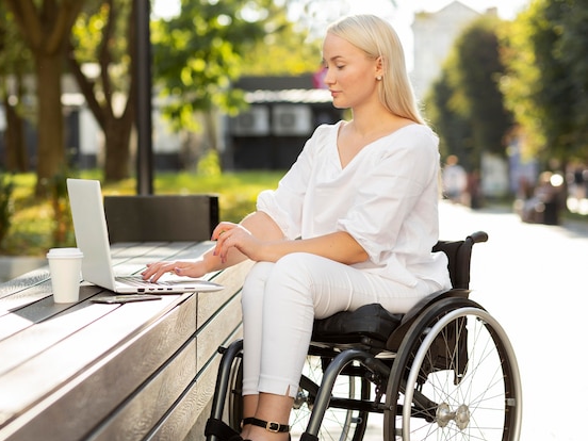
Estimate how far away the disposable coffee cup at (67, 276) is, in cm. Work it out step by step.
Edges: (64, 247), (64, 304)
Physical size across the line of sight ≈ 17.0 cm
Size in pixels = 304 - 247 = 57 px
Focal length ≈ 1230 px
Depth = focal length × physical size / size in pixels = 1230 × 17.0 / 57 = 366.8 cm
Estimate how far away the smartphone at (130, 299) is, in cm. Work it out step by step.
Edges: (90, 300), (161, 297)
Physical size across the line of sight ≈ 21.9 cm
Size in pixels = √((161 - 90)² + (300 - 297)²) = 71 px
Depth = focal length × physical size / size in pixels = 1230 × 21.9 / 71 = 379.4 cm
